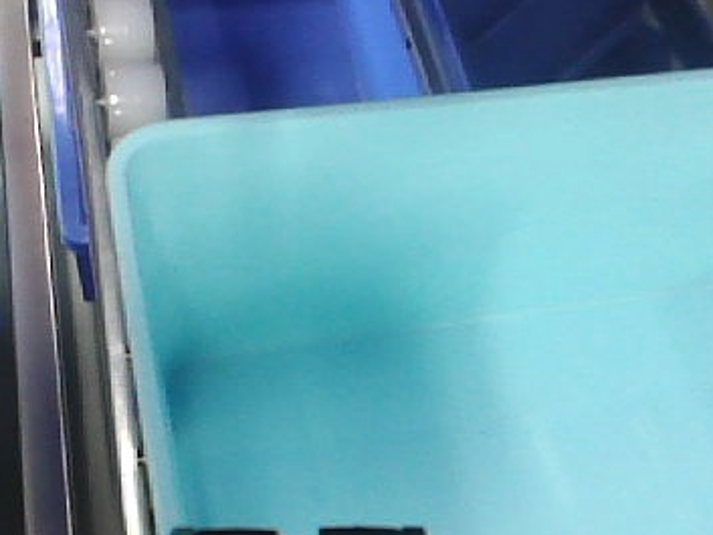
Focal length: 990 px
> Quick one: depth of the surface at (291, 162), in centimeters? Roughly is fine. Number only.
24
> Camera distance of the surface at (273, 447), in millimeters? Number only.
298
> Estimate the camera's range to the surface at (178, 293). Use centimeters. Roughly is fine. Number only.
27
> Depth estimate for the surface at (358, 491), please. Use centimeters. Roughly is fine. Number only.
29
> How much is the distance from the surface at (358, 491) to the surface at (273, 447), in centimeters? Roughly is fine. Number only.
3
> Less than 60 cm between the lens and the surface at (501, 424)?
yes
